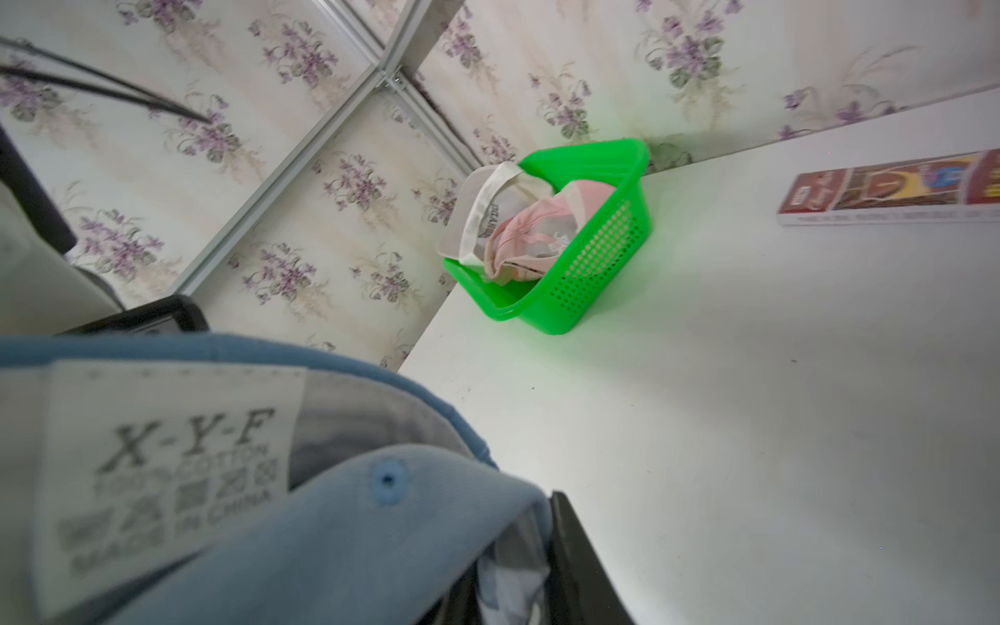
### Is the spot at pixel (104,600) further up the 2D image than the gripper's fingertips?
No.

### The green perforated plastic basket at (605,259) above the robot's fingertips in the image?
Yes.

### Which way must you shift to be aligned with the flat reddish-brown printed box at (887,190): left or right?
Right.

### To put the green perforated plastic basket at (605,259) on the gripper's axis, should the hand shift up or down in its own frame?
Down.

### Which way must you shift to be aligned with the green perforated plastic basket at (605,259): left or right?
Right.

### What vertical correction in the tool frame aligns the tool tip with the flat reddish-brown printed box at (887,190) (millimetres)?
45 mm up.

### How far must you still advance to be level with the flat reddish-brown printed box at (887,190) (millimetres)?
Roughly 222 mm.

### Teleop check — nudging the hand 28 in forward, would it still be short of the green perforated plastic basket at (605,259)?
No.

